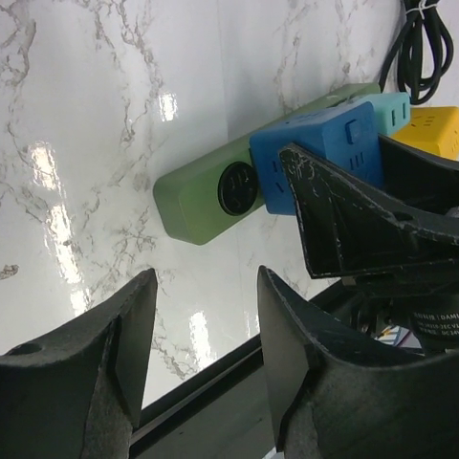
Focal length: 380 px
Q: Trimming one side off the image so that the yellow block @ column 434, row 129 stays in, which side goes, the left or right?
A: left
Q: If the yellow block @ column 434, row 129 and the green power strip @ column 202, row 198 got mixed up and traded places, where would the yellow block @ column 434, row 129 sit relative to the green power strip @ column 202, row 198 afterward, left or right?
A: left
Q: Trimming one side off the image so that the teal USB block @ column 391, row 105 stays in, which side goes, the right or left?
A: left
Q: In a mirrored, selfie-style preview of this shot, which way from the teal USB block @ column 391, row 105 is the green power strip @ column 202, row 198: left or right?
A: right
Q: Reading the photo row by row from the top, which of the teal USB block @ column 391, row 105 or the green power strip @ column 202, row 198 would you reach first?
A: the teal USB block
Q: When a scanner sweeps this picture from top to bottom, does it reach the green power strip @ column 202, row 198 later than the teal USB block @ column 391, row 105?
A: yes
